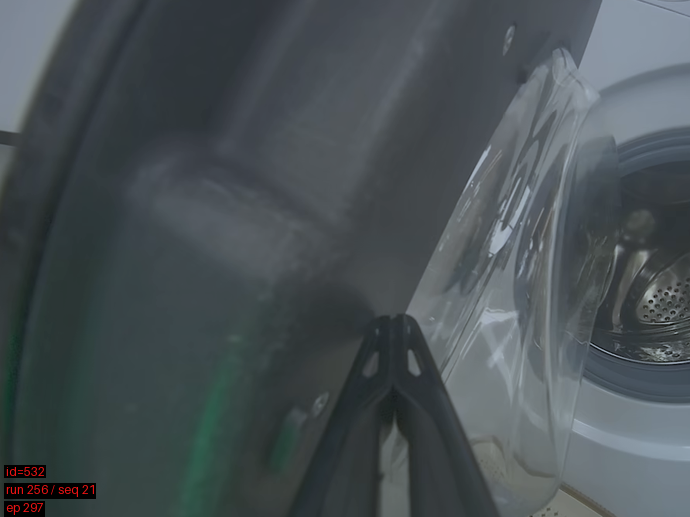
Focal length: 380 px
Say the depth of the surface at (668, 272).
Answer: Its depth is about 40.2 cm.
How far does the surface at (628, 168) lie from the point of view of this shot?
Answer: It's 36.4 cm away.
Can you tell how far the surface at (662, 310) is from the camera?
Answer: I'd estimate 41.5 cm.
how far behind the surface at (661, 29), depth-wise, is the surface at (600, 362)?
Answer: 13.7 cm, approximately.
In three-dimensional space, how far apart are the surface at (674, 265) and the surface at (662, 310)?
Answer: Looks like 5.9 cm.
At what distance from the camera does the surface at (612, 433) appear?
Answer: It's roughly 45.2 cm from the lens.
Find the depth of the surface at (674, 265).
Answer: Depth: 39.5 cm.
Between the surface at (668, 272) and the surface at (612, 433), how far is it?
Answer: I get 22.4 cm.
